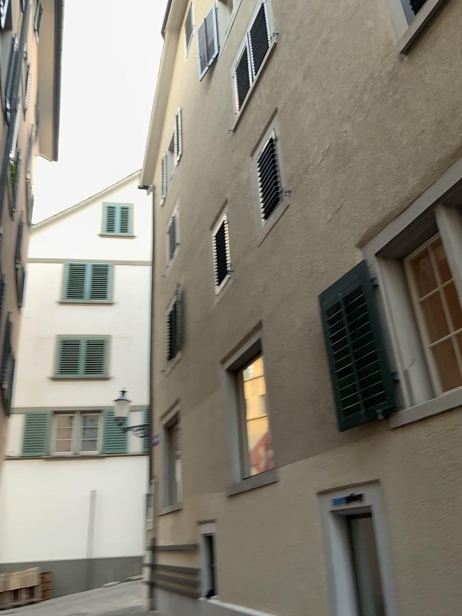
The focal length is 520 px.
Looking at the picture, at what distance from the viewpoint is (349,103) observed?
4906 millimetres

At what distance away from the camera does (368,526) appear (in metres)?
4.30

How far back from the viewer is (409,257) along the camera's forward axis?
4715mm

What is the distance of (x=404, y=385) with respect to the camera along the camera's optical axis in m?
4.14

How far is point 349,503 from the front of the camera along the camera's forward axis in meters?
4.57

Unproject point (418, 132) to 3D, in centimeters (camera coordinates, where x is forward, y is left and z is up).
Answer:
(411, -149, 138)

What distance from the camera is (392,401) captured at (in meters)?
4.12

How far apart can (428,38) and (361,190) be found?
1298mm

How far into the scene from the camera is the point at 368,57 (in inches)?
184

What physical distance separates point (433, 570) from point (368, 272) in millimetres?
2362

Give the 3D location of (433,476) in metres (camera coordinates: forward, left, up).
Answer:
(3.62, -1.41, -1.19)

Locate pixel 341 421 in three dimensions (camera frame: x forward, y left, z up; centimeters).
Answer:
(467, -99, -104)

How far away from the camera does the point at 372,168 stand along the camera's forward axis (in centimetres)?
462

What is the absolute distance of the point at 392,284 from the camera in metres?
4.50
